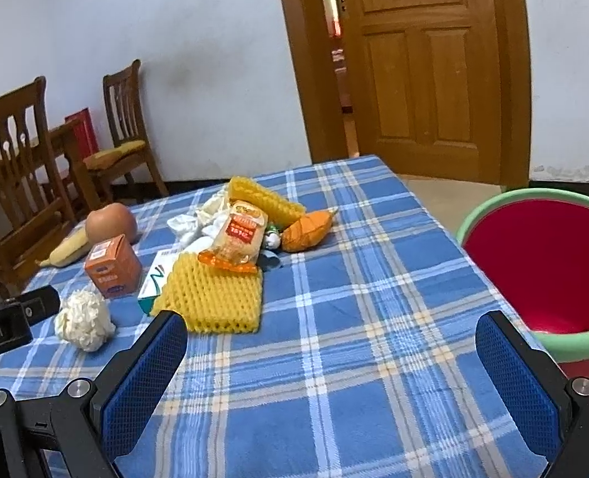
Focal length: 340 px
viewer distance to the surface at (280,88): 145.5 cm
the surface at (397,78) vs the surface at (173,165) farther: The surface at (173,165)
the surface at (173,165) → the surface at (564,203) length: 204.6 cm
